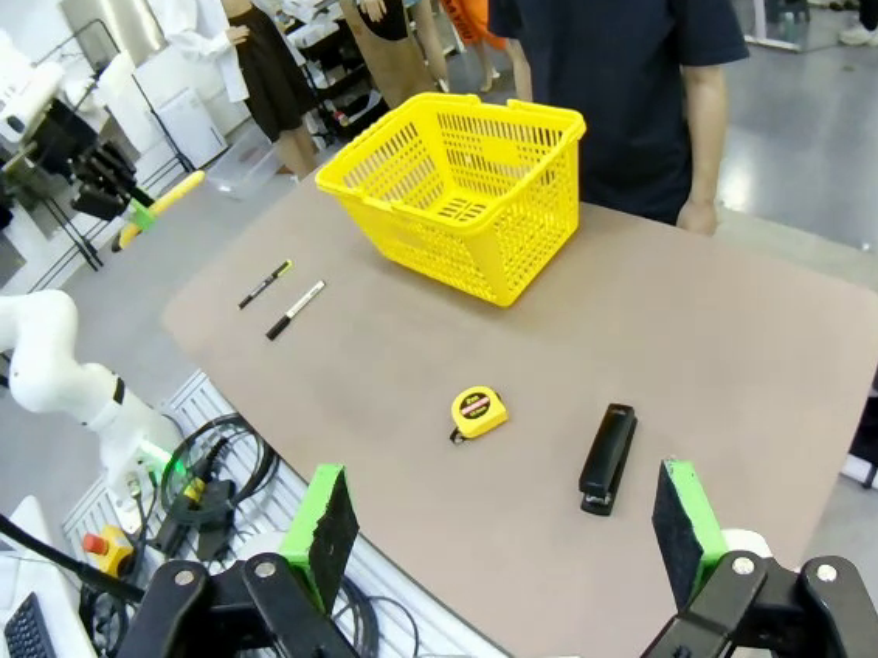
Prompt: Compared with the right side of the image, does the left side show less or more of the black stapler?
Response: Less.

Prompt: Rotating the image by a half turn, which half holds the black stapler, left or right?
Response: Left.

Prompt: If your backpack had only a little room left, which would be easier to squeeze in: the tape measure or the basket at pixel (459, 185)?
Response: The tape measure.

